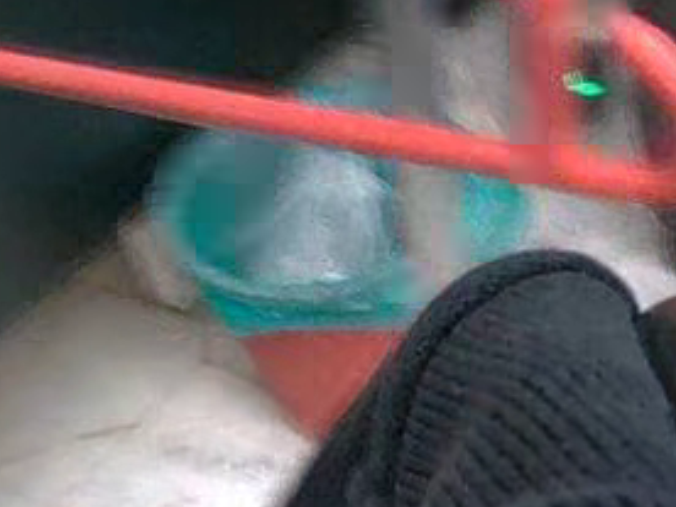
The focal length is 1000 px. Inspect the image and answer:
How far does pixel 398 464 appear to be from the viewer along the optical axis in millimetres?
74

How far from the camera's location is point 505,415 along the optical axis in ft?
0.214

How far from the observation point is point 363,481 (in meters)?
0.076

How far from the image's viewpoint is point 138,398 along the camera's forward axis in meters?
1.065

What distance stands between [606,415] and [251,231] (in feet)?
2.717

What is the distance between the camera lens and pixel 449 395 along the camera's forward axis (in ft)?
0.239

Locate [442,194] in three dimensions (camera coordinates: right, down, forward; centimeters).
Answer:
(5.1, -2.8, 48.2)

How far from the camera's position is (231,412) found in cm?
102.7

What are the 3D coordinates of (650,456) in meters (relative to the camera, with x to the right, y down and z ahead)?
(0.020, 0.013, 0.061)

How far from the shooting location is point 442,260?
1.676ft

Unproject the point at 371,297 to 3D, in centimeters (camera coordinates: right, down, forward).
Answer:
(2.7, 3.4, 77.5)

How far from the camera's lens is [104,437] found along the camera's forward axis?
1033 mm

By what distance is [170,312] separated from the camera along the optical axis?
115.2cm
